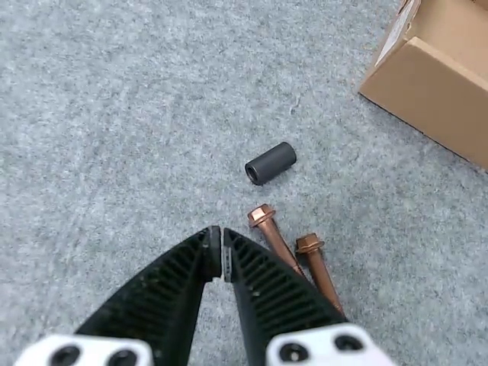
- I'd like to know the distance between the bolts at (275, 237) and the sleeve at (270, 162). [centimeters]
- roughly 5 cm
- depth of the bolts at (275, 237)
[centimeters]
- roughly 22 cm
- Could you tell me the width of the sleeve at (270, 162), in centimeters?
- roughly 2 cm
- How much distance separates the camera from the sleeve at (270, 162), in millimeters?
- roughly 233 mm
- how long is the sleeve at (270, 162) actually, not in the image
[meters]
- roughly 0.04 m
